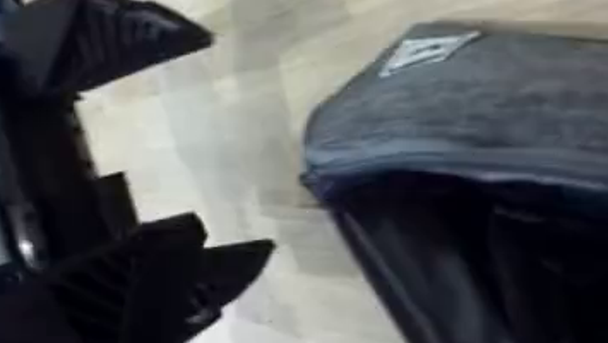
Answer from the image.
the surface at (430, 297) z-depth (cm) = 19.9
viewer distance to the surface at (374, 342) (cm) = 36.0
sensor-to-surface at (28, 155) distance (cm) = 31.7
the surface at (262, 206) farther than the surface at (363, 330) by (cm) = 6.9
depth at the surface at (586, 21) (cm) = 22.8
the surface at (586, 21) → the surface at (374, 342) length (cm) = 21.3
